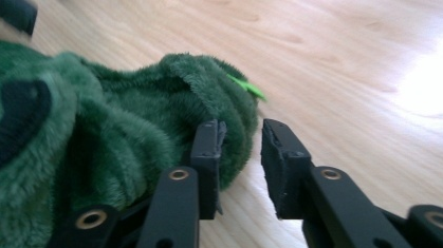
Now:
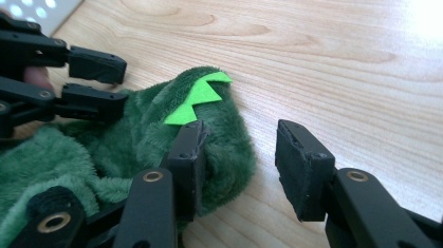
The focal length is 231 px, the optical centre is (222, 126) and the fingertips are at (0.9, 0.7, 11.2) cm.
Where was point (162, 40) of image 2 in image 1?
[208, 21]
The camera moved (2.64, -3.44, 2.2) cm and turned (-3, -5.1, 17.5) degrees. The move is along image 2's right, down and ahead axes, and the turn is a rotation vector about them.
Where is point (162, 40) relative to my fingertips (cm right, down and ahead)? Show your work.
Same point in image 1: (208, 21)
Lens distortion: small
With the camera's turn undone = (208, 21) rotated by (3, 5.1, -17.5) degrees = (195, 13)
Parallax in x = 195 − 162 = 33 px
Pixels from centre = 195 − 222 = -27 px
Depth = (focal length × move right − pixels from centre × move ahead) / parallax = (231 × 2.64 − (-27) × 2.2) / 33 = (609.84 − (-59.4)) / 33 = 669.24 / 33 = 20.3 cm
Right of the camera = (x − centre x) × depth / focal length = (162 − 222) × 20.3 / 231 = -5.3 cm
Down from the camera = (y − centre y) × depth / focal length = (40 − 126) × 20.3 / 231 = -7.6 cm
From the fingertips = (right, down, depth) − fingertips = (-5.3, -7.6, 20.3) − (0.9, 0.7, 11.2) = (-6.2, -8.3, 9.1) cm
Between the fingers? no
